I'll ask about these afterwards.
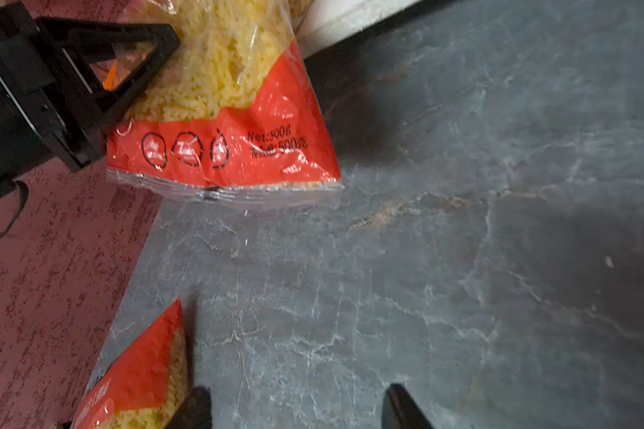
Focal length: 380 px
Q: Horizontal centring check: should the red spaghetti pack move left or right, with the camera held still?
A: right
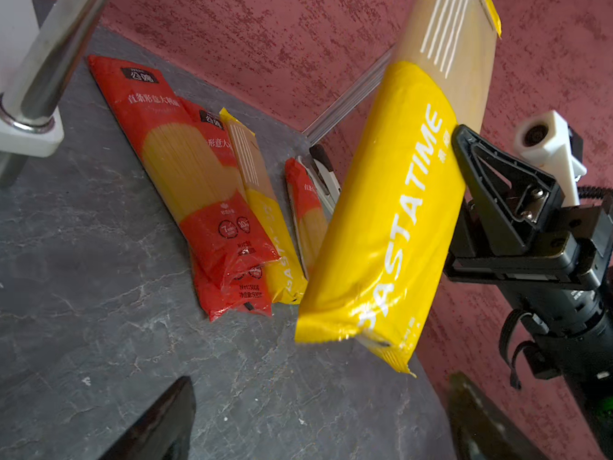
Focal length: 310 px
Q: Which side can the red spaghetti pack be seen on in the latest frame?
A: left
